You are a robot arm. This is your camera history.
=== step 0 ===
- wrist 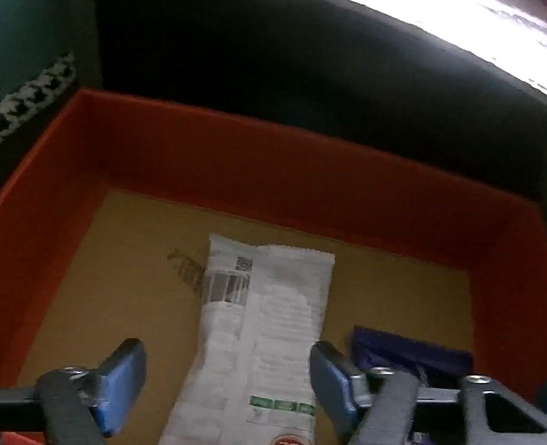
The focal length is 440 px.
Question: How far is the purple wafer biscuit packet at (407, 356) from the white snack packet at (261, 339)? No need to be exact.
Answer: 81 millimeters

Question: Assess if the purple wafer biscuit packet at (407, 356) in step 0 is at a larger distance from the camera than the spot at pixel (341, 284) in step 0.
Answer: no

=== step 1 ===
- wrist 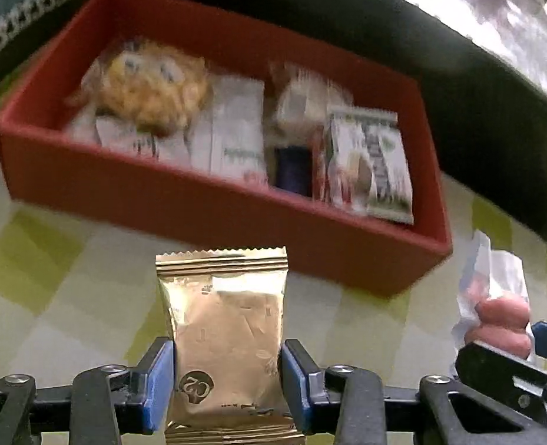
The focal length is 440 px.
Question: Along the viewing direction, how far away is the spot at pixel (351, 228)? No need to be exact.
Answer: 250 millimeters

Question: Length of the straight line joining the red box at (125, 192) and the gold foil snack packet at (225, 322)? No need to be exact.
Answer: 127 millimeters

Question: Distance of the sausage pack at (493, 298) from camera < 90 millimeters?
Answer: no

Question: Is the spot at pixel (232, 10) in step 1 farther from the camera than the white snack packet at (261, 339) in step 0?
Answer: yes

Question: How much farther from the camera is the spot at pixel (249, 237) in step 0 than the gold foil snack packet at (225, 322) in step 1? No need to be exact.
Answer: 114 millimeters

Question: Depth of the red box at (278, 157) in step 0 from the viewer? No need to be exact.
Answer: 240 millimeters

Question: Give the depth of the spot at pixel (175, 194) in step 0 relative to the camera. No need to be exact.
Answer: 267 millimeters

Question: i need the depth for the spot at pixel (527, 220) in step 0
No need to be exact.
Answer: 234 millimeters

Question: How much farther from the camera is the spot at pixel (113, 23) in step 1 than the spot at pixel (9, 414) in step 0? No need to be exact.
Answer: 256 millimeters

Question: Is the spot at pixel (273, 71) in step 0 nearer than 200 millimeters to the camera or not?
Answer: no

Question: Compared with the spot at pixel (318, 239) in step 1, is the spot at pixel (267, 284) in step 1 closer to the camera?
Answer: yes

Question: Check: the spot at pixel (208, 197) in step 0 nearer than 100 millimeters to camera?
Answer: no

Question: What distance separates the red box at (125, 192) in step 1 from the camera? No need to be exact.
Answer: 241 millimeters

